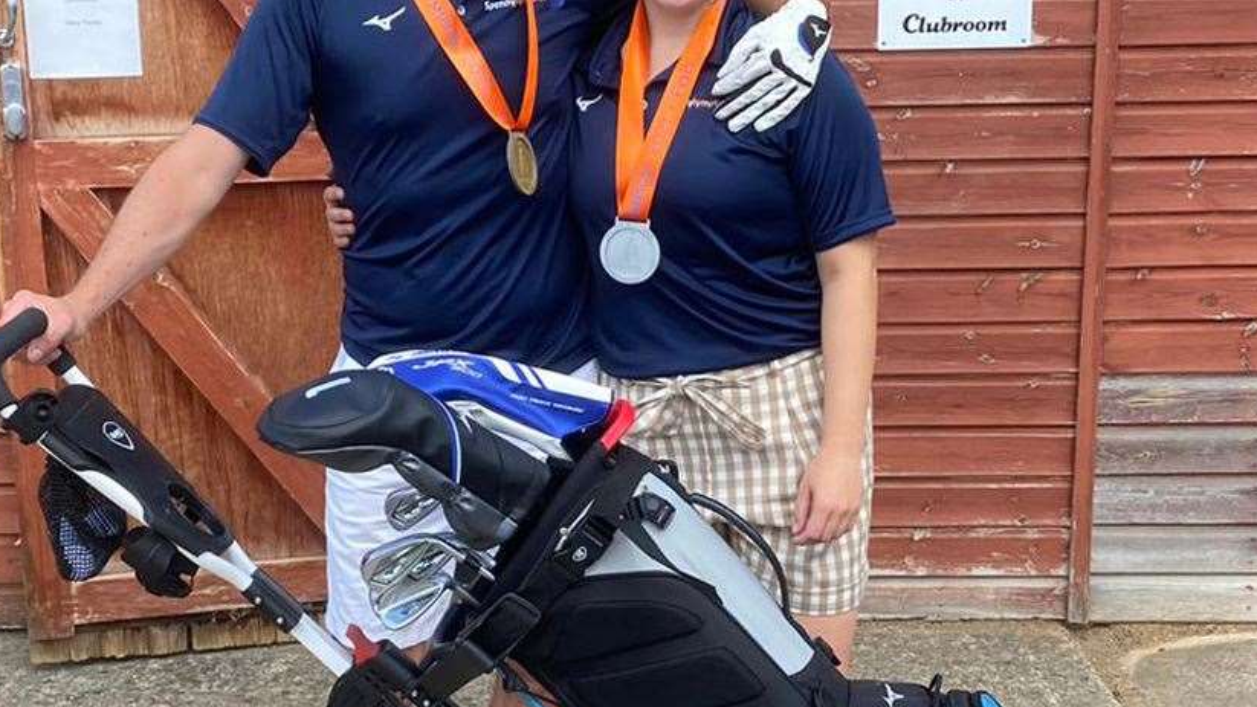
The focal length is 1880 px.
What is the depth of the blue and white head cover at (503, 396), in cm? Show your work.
Edge pixels: (373, 368), (603, 390)
True size: about 32.5 cm
Size in pixels = sqrt((603 - 373)^2 + (390 - 368)^2) = 231 px
Distance from the camera = focal length * true size / size in pixels = 1880 * 32.5 / 231 = 264.5 cm
